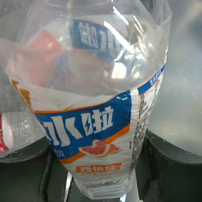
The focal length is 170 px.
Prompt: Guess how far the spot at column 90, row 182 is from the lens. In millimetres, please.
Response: It's about 110mm away.

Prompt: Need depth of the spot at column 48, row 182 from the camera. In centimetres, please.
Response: The depth is 8.1cm.

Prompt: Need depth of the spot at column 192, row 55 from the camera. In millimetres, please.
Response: It's 526mm away.

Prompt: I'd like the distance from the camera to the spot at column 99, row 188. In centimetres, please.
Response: The camera is 11.9cm from the spot at column 99, row 188.

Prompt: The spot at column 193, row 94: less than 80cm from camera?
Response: yes

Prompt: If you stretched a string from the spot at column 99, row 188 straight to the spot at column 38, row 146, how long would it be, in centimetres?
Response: The distance is about 6.0cm.

